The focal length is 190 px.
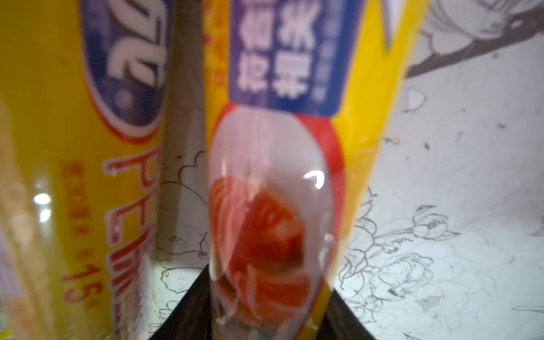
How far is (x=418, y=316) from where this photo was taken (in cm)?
10.8

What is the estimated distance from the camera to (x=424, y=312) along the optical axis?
0.350 feet

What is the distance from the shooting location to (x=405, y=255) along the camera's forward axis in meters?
0.090

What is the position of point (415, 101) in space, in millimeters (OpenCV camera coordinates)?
(50, -21, 63)

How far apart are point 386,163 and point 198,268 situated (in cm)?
9.7

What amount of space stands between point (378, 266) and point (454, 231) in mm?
35

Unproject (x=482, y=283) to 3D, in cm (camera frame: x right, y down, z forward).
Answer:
(11.0, 5.5, 9.6)

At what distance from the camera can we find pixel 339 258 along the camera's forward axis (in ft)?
0.293

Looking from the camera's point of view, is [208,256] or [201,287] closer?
[201,287]

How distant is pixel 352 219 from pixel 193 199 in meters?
0.068

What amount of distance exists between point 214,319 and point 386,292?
89 mm

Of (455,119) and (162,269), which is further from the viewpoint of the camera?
(162,269)

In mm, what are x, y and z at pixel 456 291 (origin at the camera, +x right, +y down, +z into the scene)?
(100, 61, 99)

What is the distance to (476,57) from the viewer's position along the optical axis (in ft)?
0.190

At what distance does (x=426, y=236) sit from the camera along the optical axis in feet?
0.280

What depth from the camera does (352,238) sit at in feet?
0.286

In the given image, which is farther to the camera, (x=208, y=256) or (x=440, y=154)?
(x=208, y=256)

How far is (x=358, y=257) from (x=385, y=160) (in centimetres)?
4.7

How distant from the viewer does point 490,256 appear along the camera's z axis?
89 millimetres

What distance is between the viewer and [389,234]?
0.085 meters

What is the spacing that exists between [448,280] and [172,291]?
0.144 metres
